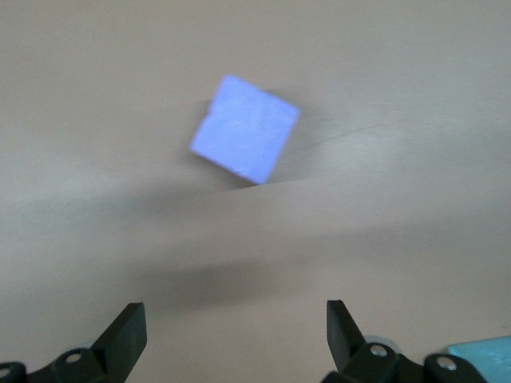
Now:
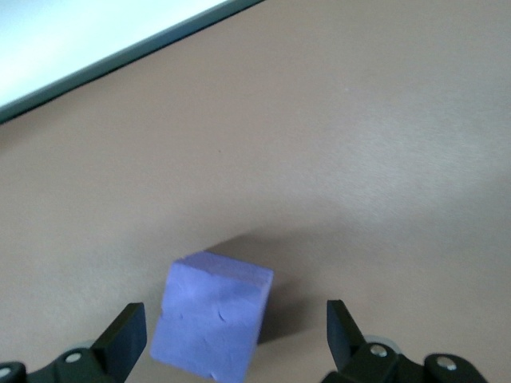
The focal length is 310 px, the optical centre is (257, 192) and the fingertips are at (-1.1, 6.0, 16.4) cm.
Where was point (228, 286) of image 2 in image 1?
[270, 103]
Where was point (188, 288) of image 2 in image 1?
[236, 99]
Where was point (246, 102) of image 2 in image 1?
out of view
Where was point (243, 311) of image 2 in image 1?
[276, 126]
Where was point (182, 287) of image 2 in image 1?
[231, 97]
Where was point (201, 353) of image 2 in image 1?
[236, 153]
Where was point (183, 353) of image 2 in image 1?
[220, 150]
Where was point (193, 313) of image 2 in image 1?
[235, 120]
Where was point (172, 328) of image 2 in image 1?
[214, 129]
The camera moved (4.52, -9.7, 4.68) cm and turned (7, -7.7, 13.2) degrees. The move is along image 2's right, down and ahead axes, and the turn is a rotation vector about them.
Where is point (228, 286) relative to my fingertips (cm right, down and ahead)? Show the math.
Match in image 1: (270, 103)
Lens distortion: small
With the camera's turn undone = (270, 103) rotated by (-7, 7.7, -13.2) degrees = (295, 136)
Disparity in y = 136 − 286 = -150 px
Pixels from centre = 136 − 192 = -56 px
Depth = (focal length × move down − pixels from centre × move ahead) ÷ disparity = (310 × (-9.7) − (-56) × 4.68) ÷ (-150) = (-3007 − (-262.08)) ÷ (-150) = -2744.92 ÷ (-150) = 18.3 cm
Right of the camera = (x − centre x) × depth ÷ focal length = (228 − 257) × 18.3 ÷ 310 = -1.7 cm
Down from the camera = (y − centre y) × depth ÷ focal length = (286 − 192) × 18.3 ÷ 310 = 5.5 cm
Offset = (right, down, depth) − fingertips = (-1.7, 5.5, 18.3) − (-1.1, 6.0, 16.4) = (-0.6, -0.5, 1.9) cm
Would the fingertips close on that exact spot? no
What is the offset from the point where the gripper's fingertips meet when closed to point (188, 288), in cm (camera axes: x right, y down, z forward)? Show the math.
Match in image 1: (236, 99)
Lens distortion: small
With the camera's turn undone = (236, 99) rotated by (-7, 7.7, -13.2) degrees = (262, 141)
Disparity in y = 141 − 288 = -147 px
Pixels from centre = 141 − 192 = -51 px
Depth = (focal length × move down − pixels from centre × move ahead) ÷ disparity = (310 × (-9.7) − (-51) × 4.68) ÷ (-147) = (-3007 − (-238.68)) ÷ (-147) = -2768.32 ÷ (-147) = 18.8 cm
Right of the camera = (x − centre x) × depth ÷ focal length = (188 − 257) × 18.8 ÷ 310 = -4.2 cm
Down from the camera = (y − centre y) × depth ÷ focal length = (288 − 192) × 18.8 ÷ 310 = 5.8 cm
Offset = (right, down, depth) − fingertips = (-4.2, 5.8, 18.8) − (-1.1, 6.0, 16.4) = (-3.1, -0.2, 2.4) cm
Would the fingertips close on that exact spot? no
